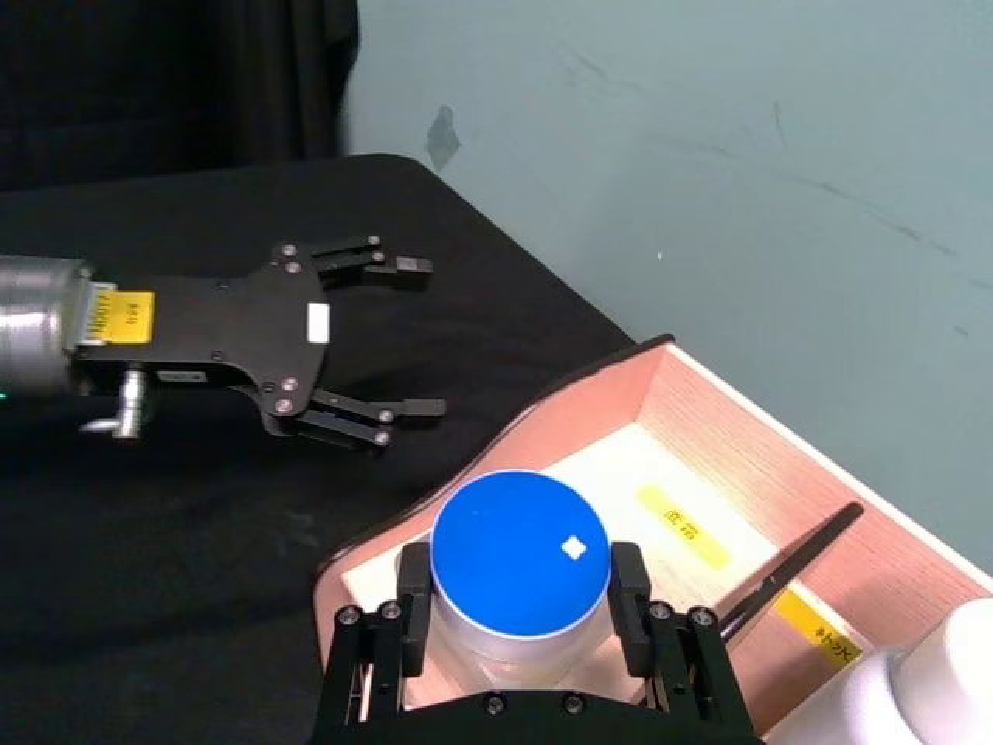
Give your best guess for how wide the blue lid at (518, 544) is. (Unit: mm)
44
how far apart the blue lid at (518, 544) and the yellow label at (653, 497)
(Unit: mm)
155
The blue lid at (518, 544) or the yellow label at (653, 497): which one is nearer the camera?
blue lid
